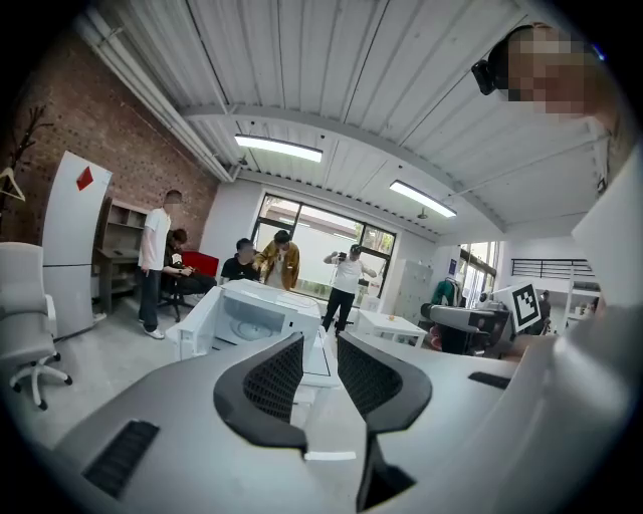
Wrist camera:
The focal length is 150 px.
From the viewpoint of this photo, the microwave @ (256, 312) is 0.757 m away.
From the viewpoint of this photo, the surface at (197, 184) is 2.394 m away.
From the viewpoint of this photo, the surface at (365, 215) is 3.583 m away.
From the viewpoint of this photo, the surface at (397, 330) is 1.605 m away.
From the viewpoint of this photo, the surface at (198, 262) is 2.595 m away.
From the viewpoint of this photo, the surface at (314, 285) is 3.777 m away.
